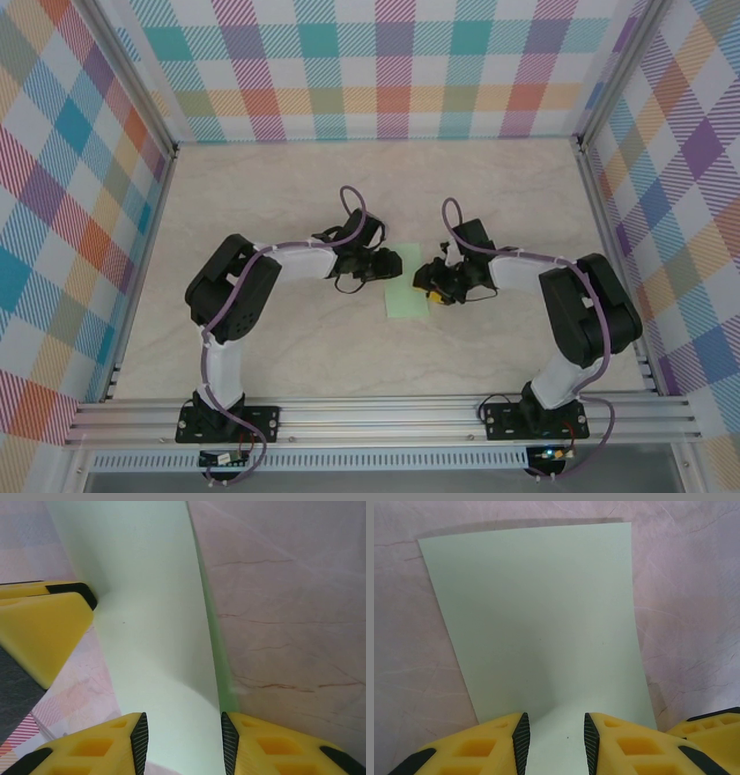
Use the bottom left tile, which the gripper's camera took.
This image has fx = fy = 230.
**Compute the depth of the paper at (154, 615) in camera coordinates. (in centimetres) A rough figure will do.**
about 10 cm

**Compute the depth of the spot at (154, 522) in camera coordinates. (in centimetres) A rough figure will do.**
about 8 cm

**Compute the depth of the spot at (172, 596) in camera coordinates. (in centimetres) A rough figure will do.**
about 9 cm

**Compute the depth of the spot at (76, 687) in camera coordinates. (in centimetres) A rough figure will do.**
about 23 cm

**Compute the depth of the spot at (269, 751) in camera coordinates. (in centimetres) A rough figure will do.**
about 7 cm

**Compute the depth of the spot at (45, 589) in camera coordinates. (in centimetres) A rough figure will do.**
about 12 cm

